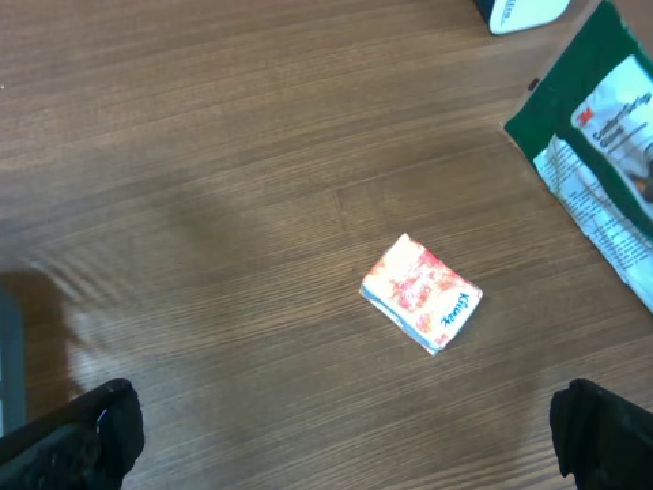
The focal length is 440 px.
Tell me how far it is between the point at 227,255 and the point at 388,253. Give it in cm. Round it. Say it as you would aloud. Twelve centimetres.
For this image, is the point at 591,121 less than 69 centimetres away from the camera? Yes.
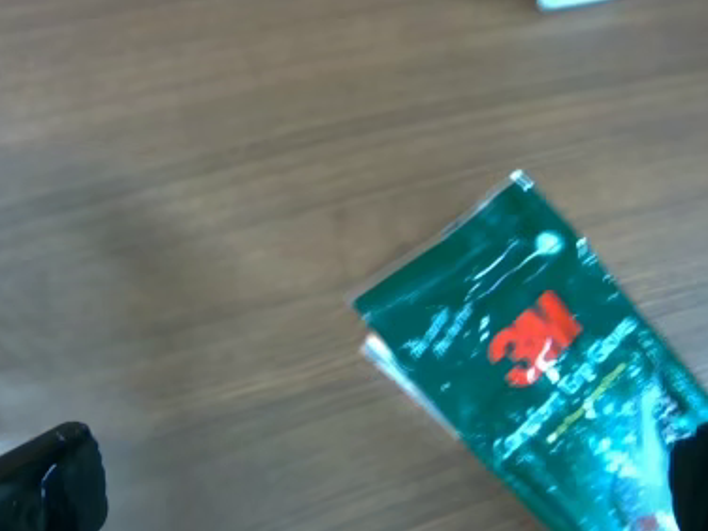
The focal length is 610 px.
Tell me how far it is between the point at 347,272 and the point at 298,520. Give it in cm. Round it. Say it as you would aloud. Fourteen centimetres.
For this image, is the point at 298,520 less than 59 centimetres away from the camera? Yes.
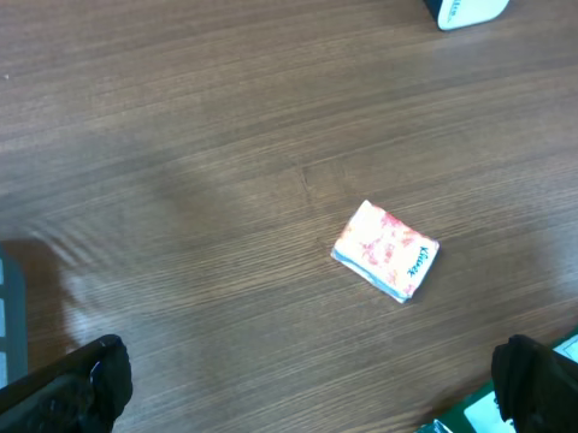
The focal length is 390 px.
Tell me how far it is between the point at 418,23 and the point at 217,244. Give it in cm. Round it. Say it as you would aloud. Thirty-three centimetres.
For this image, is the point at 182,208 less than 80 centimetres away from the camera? Yes.
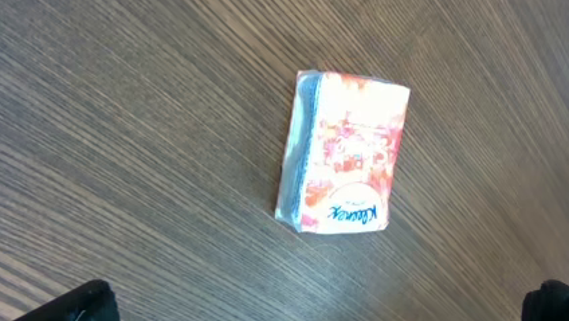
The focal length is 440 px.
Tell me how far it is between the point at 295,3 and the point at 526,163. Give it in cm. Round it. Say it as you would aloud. Twenty-one centimetres.
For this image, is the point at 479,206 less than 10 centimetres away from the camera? No.
